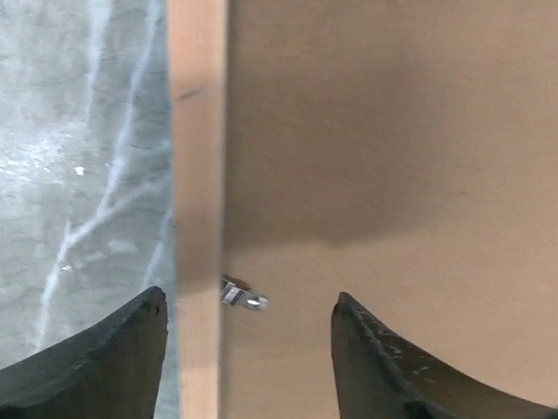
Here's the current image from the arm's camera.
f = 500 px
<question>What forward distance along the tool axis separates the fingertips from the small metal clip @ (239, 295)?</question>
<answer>18 millimetres</answer>
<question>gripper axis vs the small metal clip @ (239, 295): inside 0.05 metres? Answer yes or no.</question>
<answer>yes</answer>
